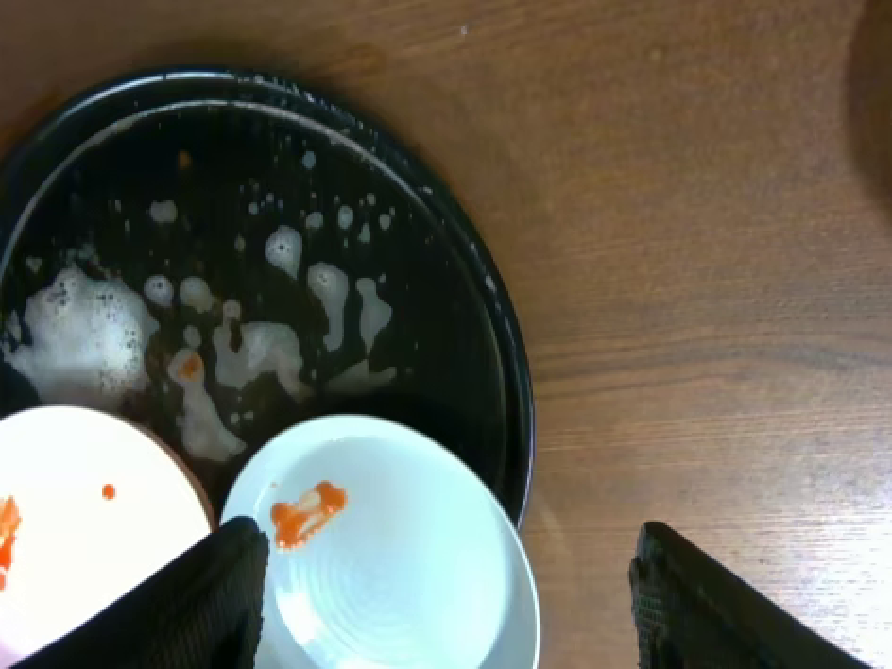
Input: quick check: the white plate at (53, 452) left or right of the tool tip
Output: left
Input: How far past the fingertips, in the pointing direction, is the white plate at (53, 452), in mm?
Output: 233
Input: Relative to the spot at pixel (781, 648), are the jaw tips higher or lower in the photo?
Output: higher
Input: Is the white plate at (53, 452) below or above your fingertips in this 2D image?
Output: above
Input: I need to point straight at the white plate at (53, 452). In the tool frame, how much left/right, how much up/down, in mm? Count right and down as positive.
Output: -240, 153
